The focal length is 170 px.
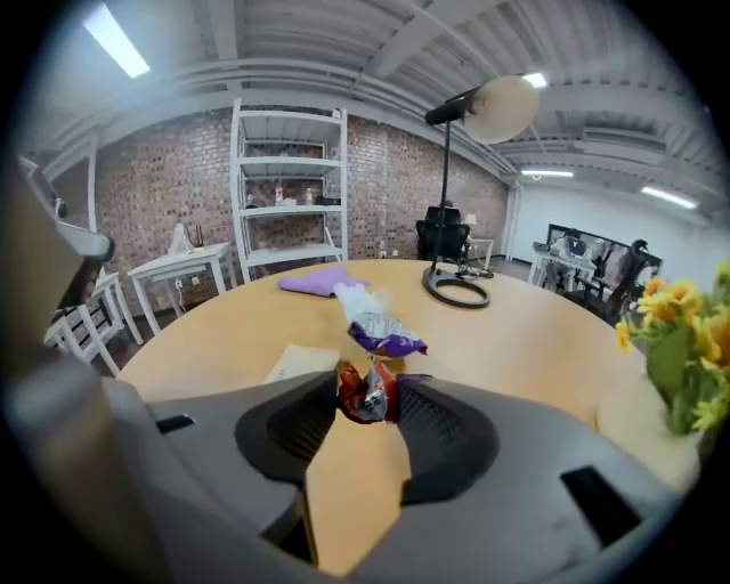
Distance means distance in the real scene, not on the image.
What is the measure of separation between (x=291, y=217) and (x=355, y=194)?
0.952 m

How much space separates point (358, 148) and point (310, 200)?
1138 mm

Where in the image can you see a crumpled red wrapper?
[367, 390]

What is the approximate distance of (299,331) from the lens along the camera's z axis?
25.3 cm

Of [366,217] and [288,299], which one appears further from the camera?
[366,217]

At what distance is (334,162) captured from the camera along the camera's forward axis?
139.9 centimetres

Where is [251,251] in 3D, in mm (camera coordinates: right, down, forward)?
(-1333, -484, 1884)

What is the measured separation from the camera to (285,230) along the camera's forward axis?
2.034 metres

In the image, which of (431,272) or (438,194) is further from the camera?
(438,194)

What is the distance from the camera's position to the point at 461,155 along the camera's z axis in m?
2.916

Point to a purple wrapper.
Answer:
[386, 337]

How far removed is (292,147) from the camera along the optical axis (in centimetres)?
170.4

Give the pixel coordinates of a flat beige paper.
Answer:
(299,364)

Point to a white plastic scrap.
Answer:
[361,302]

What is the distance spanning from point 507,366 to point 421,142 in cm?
366.1

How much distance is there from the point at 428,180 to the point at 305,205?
2.512 m

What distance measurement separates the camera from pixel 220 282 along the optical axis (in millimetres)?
1196

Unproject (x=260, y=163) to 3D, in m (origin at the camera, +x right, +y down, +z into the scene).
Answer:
(-0.847, -1.075, 1.147)

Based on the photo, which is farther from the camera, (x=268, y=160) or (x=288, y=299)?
(x=268, y=160)

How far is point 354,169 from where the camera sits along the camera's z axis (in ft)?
7.055

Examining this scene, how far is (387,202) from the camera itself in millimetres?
2545
